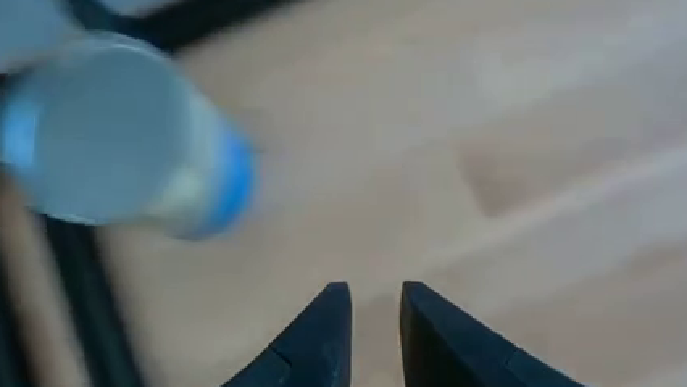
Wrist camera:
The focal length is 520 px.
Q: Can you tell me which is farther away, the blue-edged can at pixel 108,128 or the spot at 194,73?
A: The spot at 194,73
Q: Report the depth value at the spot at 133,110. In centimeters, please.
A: 18.1 centimeters
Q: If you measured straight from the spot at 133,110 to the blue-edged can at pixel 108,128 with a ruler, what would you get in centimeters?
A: 1.0 centimeters
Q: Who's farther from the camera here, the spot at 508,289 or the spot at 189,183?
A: The spot at 508,289
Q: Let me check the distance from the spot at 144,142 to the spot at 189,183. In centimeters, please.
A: 2.2 centimeters
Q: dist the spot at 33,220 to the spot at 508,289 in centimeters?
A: 25.1 centimeters
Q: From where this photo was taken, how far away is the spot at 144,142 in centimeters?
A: 17.9 centimeters
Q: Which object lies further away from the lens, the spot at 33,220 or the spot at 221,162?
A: The spot at 33,220
